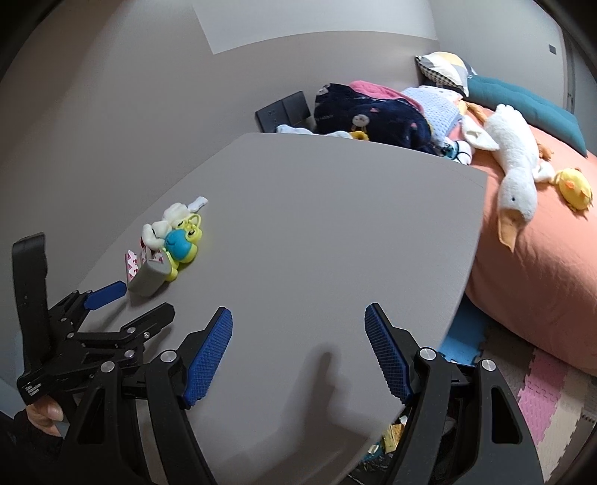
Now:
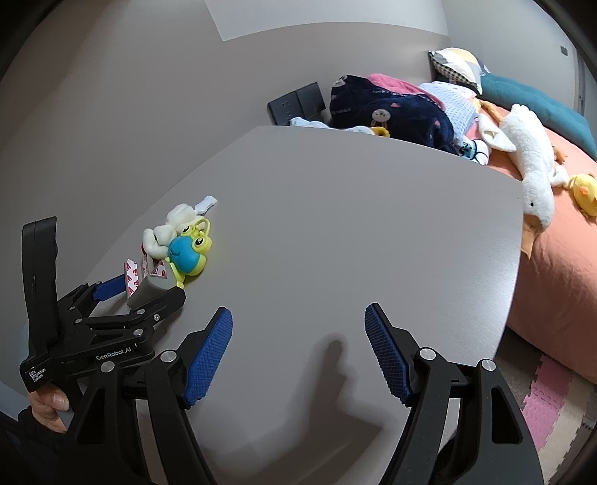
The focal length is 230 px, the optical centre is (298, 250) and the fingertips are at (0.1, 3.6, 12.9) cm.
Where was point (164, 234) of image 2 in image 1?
[161, 229]
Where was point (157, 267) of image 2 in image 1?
[155, 255]
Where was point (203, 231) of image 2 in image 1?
[195, 224]
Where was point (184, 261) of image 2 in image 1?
[178, 249]
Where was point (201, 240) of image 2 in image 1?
[193, 231]
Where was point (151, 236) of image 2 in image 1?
[150, 230]
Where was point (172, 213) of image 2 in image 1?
[168, 211]
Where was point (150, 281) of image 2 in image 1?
[149, 264]
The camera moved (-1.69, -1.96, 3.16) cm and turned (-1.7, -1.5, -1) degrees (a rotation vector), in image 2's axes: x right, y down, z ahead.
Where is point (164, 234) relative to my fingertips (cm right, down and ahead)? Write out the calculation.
In image 1: (161, 229)
Lens distortion: too large to triangulate
Depth ≈ 21.3 cm
Right of the camera ≈ -14.2 cm
Down from the camera ≈ -1.7 cm
Offset = (right, down, depth) − fingertips = (-14.2, -1.7, 21.3) − (0.1, 3.6, 12.9) = (-14.3, -5.3, 8.4) cm
Between the fingers? no
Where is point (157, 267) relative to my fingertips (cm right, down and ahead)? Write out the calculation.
In image 1: (155, 255)
Lens distortion: too large to triangulate
Depth ≈ 18.4 cm
Right of the camera ≈ -13.1 cm
Down from the camera ≈ 1.5 cm
Offset = (right, down, depth) − fingertips = (-13.1, 1.5, 18.4) − (0.1, 3.6, 12.9) = (-13.2, -2.1, 5.5) cm
Between the fingers? no
